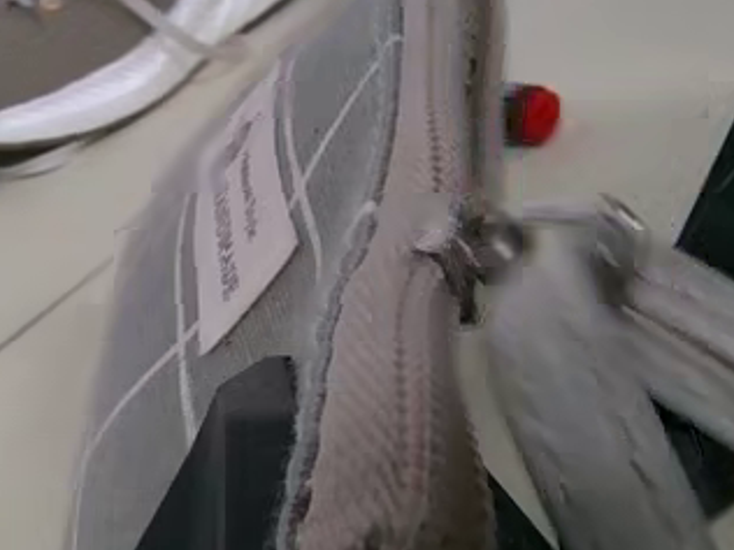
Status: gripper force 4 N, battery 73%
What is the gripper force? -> The gripper force is 4 N.
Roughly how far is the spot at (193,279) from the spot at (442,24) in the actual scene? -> 0.056 meters
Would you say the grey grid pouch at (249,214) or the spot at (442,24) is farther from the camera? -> The grey grid pouch at (249,214)
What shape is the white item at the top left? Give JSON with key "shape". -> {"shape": "round"}
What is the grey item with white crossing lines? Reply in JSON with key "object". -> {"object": "zippered pouch"}
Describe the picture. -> A close-up shows a grey fabric pouch with white lines, a zipper and a pale label, with a small red object and part of a round white item on a light surface behind it.
